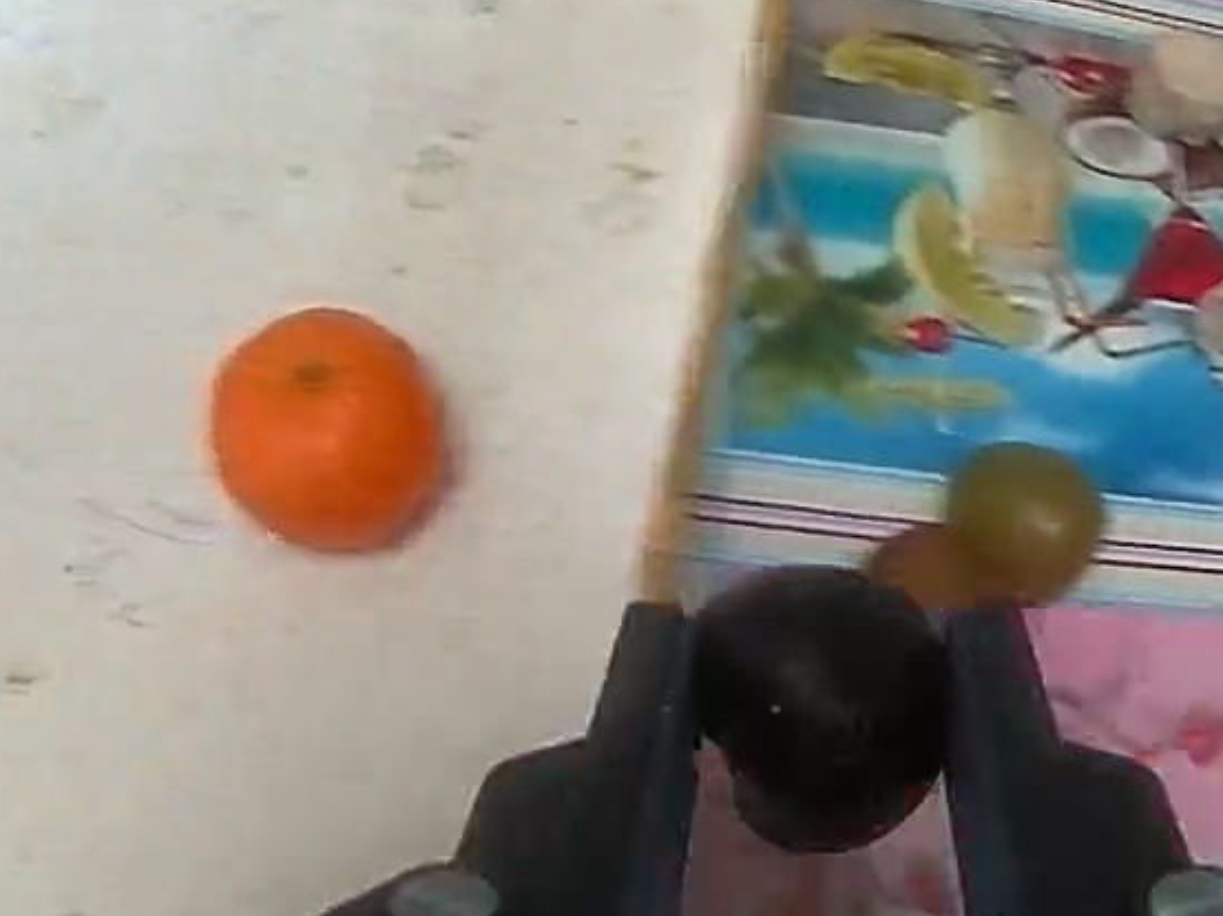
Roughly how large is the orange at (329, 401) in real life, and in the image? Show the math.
True size: about 3.4 cm
Edges: (329, 308), (329, 549)
Apparent size = 549 - 308 = 241 px
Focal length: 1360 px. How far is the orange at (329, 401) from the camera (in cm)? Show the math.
Depth = focal length * true size / apparent size = 1360 * 3.4 / 241 = 19.2 cm
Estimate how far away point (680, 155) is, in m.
0.257
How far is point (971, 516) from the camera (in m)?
0.202
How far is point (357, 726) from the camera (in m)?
0.176
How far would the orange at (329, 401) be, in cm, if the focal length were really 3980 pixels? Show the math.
Depth = focal length * true size / apparent size = 3980 * 3.4 / 241 = 56.1 cm
